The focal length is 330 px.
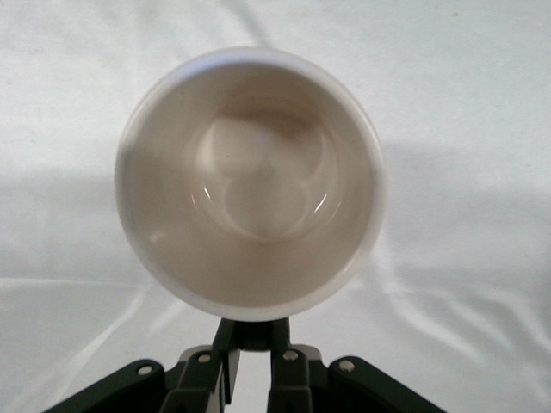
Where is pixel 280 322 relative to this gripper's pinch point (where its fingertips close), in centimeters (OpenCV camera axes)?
(1.2, -0.9, -1.7)

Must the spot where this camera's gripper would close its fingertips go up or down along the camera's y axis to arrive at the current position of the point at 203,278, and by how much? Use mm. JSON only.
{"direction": "up", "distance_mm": 31}

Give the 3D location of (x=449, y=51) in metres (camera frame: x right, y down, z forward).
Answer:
(0.153, -0.139, 0.293)

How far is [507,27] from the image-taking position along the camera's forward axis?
28.9cm

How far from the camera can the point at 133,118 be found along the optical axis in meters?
0.12

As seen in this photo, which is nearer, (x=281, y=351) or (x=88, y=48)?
(x=281, y=351)

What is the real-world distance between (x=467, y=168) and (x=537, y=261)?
11.5cm

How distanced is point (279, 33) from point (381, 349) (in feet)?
1.04

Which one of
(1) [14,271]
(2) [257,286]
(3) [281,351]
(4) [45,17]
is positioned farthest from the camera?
(1) [14,271]

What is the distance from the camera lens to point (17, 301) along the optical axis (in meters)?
0.33

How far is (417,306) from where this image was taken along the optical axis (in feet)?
1.07

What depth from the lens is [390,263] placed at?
1.054 feet

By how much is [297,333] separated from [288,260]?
0.19m

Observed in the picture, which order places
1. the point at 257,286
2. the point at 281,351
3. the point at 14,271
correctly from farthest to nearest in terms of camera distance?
the point at 14,271 → the point at 257,286 → the point at 281,351

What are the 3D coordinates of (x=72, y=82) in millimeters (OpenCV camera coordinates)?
(-187, -115, 301)

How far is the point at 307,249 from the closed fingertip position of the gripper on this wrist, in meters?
0.05

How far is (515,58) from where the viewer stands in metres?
0.29

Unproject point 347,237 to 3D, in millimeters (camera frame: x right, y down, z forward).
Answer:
(31, 13, 149)

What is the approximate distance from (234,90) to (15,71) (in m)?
0.28

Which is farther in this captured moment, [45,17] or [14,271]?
[14,271]

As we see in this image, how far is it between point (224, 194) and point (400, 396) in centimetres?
13.1

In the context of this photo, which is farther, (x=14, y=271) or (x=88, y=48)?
(x=14, y=271)

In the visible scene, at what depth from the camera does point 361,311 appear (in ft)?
1.08

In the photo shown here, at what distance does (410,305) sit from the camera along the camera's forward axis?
32.6 cm

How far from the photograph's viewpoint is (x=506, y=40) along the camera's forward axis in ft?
0.95

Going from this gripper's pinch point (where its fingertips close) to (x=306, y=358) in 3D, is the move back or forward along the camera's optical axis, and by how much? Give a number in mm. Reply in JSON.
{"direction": "back", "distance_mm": 47}

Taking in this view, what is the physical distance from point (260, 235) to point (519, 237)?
26.9 centimetres
